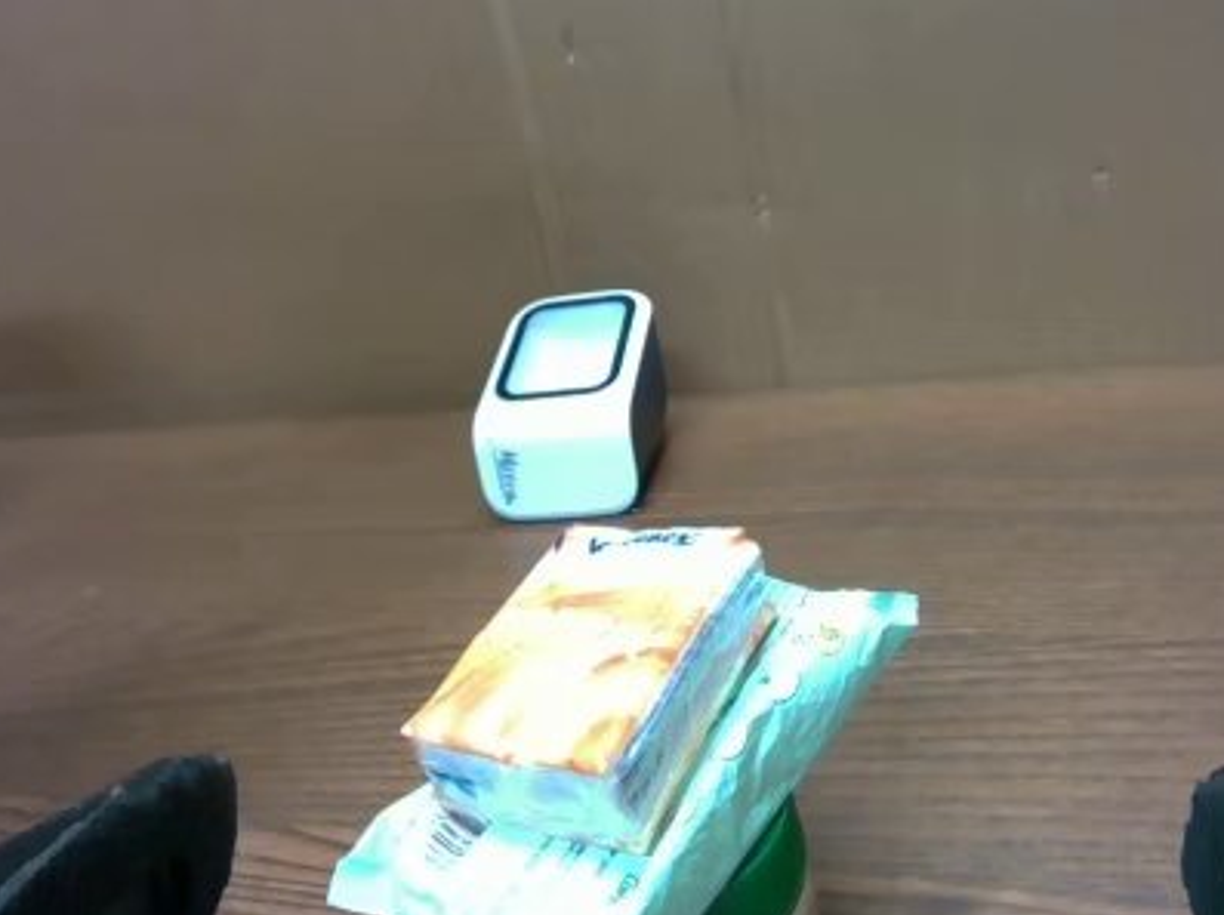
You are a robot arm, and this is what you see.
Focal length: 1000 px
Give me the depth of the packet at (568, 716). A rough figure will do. Close to 19 cm.
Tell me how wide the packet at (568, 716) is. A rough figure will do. 5 cm wide.
